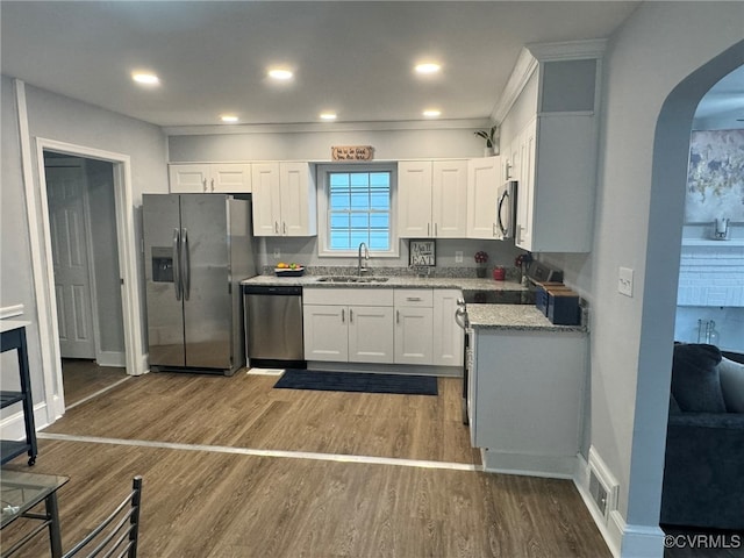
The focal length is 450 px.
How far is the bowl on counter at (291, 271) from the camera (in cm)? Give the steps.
Edges: (274, 271), (304, 271)
True size ~ 33.0 cm
Size in pixels = 304 - 274 = 30 px
Depth = focal length * true size / size in pixels = 450 * 33.0 / 30 = 495.0 cm
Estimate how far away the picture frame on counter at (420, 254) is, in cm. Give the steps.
Edges: (408, 253), (436, 253)
True size ~ 29.7 cm
Size in pixels = 436 - 408 = 28 px
Depth = focal length * true size / size in pixels = 450 * 29.7 / 28 = 477.3 cm
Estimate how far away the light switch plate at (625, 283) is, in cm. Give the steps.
Edges: (626, 267), (624, 295)
True size ~ 13.3 cm
Size in pixels = sqrt((626 - 624)**2 + (295 - 267)**2) = 28 px
Depth = focal length * true size / size in pixels = 450 * 13.3 / 28 = 213.8 cm
